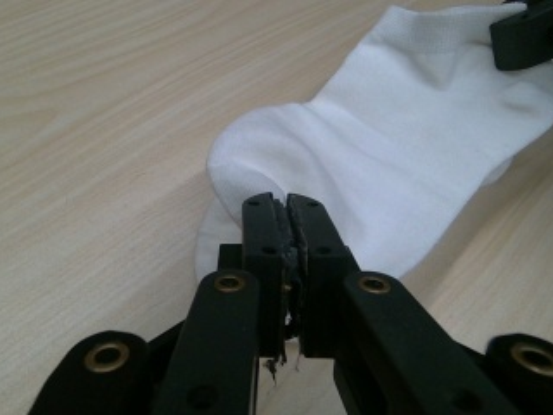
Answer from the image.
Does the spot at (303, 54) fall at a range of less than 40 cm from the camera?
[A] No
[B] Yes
[B]
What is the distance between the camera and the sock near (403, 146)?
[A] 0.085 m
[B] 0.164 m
[B]
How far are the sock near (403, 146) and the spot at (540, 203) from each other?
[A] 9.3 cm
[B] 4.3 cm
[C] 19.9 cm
[A]
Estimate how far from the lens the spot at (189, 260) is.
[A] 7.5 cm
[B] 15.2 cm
[B]
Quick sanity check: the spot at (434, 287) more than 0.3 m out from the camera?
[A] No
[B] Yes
[A]
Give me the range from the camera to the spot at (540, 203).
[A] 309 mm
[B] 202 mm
[B]
